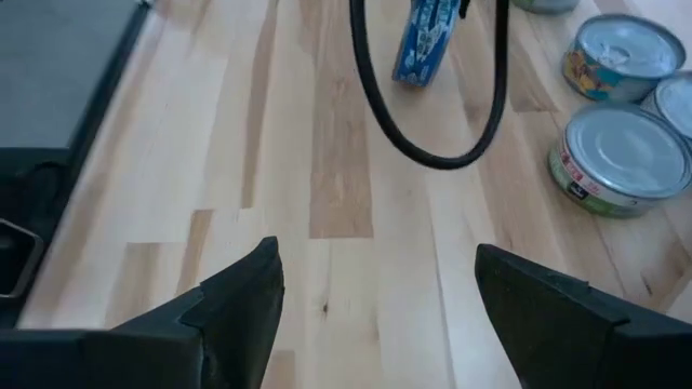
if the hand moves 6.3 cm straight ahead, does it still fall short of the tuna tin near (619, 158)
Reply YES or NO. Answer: YES.
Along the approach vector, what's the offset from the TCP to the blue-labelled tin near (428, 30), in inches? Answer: 8.5 in.
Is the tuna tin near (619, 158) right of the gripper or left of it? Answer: Right.
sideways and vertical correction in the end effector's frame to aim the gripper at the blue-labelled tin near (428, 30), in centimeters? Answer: 5.1 cm to the right, 8.2 cm up.
